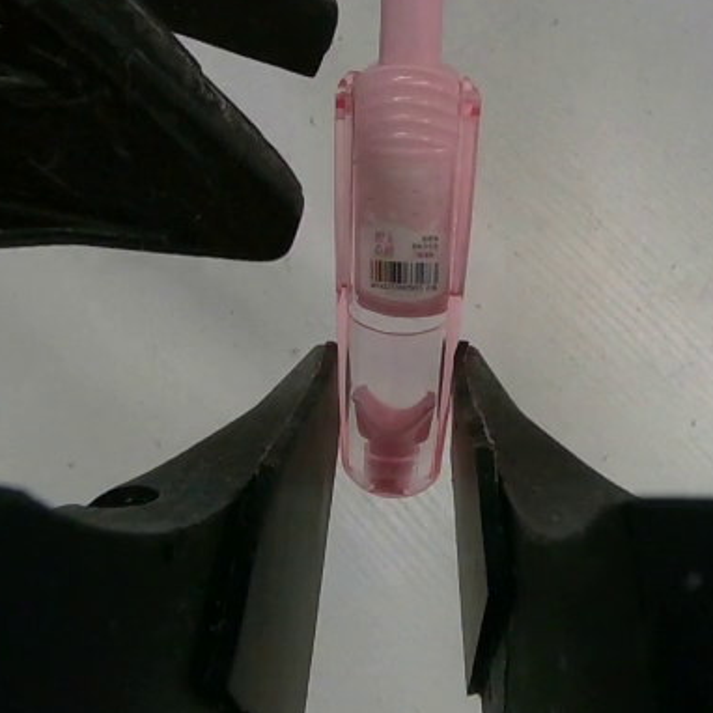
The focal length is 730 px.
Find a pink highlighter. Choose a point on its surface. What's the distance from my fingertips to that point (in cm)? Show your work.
Where the fingertips would meet: pixel (396, 365), depth ≈ 14.9 cm
Pink highlighter: pixel (409, 112), depth ≈ 12.9 cm
Forward = object depth - fingertip depth = 12.9 - 14.9 = -2.0 cm
Right of the fingertips ≈ 0.3 cm
Down from the fingertips ≈ -4.7 cm
Distance = sqrt(forward^2 + right^2 + down^2) = sqrt((-2.0)^2 + 0.3^2 + (-4.7)^2) = 5.1 cm
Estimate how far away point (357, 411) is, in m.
0.145
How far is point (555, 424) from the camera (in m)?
0.266
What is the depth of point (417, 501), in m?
0.270
